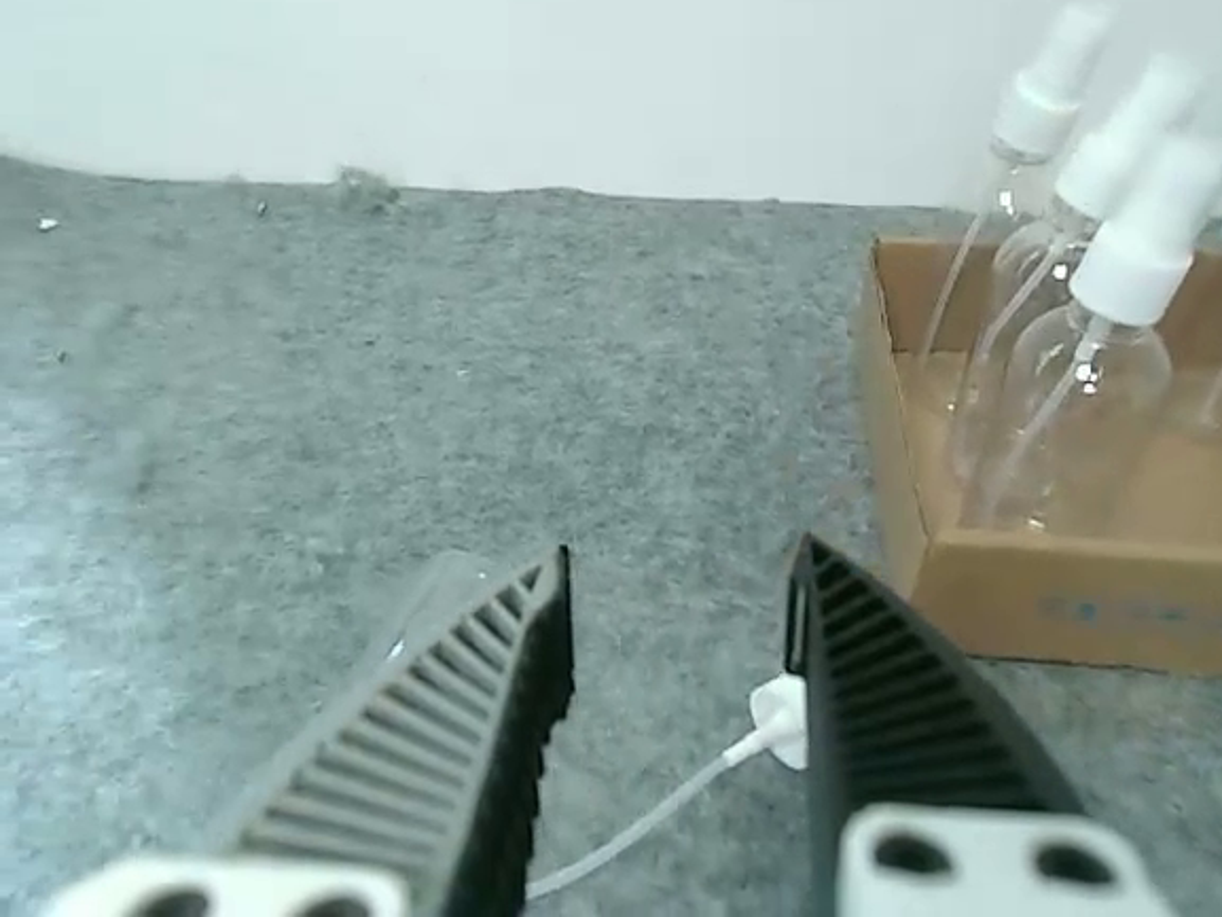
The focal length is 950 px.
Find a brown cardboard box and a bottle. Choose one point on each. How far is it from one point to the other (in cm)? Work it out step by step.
Brown cardboard box: pixel (1220, 572), depth ~ 25.1 cm
Bottle: pixel (1089, 375), depth ~ 25.3 cm
Offset across the image ~ 6.1 cm
Depth offset = 25.3 - 25.1 = 0.2 cm
Straight-line distance = sqrt(offset across the image**2 + depth offset**2) = sqrt(6.1**2 + 0.2**2) = 6.1 cm
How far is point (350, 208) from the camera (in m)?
0.503
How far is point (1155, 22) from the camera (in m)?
0.428
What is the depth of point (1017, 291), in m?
0.295
